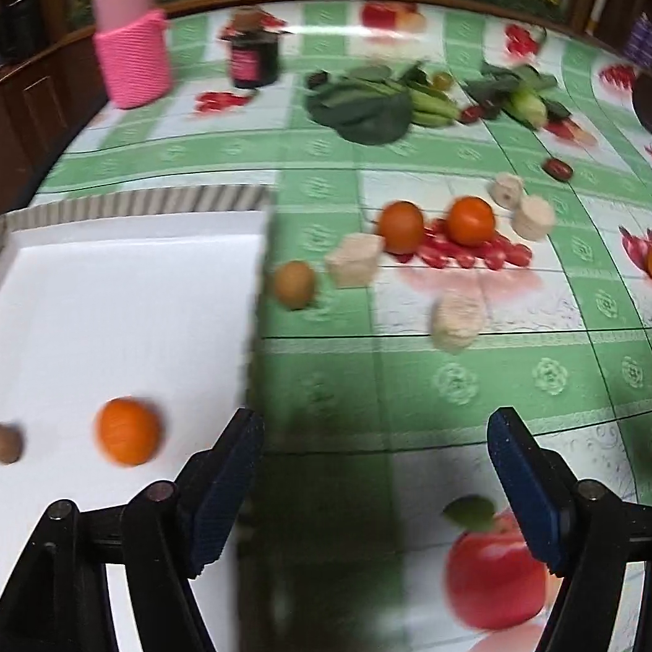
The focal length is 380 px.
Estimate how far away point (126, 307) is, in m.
0.184
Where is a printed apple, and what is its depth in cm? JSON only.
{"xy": [496, 573], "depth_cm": 13.4}
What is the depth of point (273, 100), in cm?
32.6
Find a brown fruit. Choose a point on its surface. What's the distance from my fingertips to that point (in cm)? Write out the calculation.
Where the fingertips would meet: at (374, 412), depth ≈ 13.1 cm
Brown fruit: at (295, 284), depth ≈ 18.6 cm
Forward = object depth - fingertip depth = 18.6 - 13.1 = 5.5 cm
Right of the fingertips ≈ -3.9 cm
Down from the fingertips ≈ -4.9 cm
Distance = sqrt(forward^2 + right^2 + down^2) = sqrt(5.5^2 + (-3.9)^2 + (-4.9)^2) = 8.3 cm
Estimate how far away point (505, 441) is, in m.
0.096
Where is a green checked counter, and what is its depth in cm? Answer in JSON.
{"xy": [332, 378], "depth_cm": 18.1}
